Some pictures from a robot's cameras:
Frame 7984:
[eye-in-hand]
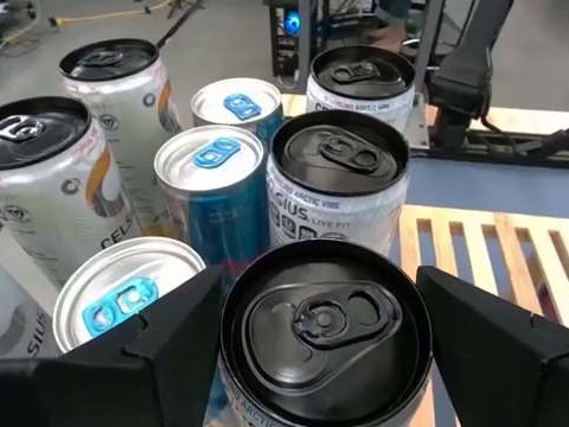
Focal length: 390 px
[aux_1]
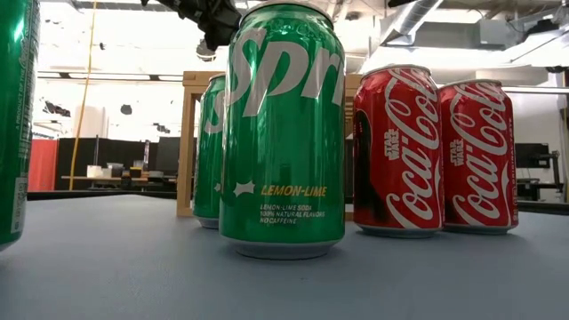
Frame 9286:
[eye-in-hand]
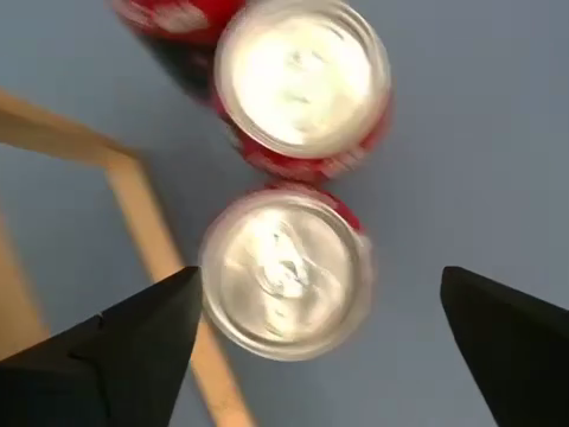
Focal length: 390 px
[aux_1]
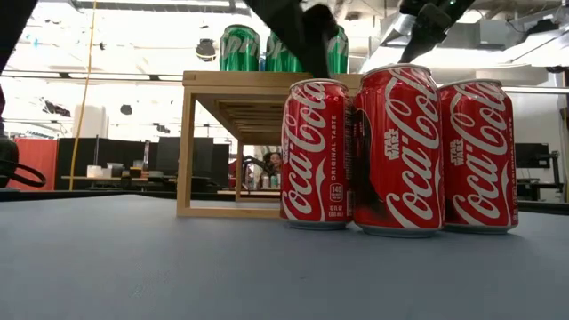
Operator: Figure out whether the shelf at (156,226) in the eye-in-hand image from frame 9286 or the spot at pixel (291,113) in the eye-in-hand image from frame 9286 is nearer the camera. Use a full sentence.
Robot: Looking at the spot at pixel (291,113) in the eye-in-hand image from frame 9286 and the shelf at (156,226) in the eye-in-hand image from frame 9286, what sits nearer the lens is the spot at pixel (291,113) in the eye-in-hand image from frame 9286.
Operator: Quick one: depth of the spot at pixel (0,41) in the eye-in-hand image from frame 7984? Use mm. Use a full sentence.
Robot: The camera is separated from the spot at pixel (0,41) in the eye-in-hand image from frame 7984 by 2972 millimetres.
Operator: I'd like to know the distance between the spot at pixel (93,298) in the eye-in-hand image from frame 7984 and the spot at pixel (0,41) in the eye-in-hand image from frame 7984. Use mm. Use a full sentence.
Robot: The vector from the spot at pixel (93,298) in the eye-in-hand image from frame 7984 to the spot at pixel (0,41) in the eye-in-hand image from frame 7984 has a length of 3807 millimetres.
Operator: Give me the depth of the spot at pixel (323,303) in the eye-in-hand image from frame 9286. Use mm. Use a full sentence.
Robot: Along the camera's viewing axis, the spot at pixel (323,303) in the eye-in-hand image from frame 9286 is 133 millimetres out.
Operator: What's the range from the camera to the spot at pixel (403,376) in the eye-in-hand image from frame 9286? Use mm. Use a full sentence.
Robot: The spot at pixel (403,376) in the eye-in-hand image from frame 9286 appears at a camera distance of 243 millimetres.
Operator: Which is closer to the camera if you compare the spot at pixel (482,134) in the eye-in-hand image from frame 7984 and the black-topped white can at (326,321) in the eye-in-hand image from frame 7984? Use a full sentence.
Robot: For the spot at pixel (482,134) in the eye-in-hand image from frame 7984 versus the black-topped white can at (326,321) in the eye-in-hand image from frame 7984, closer to the camera is the black-topped white can at (326,321) in the eye-in-hand image from frame 7984.
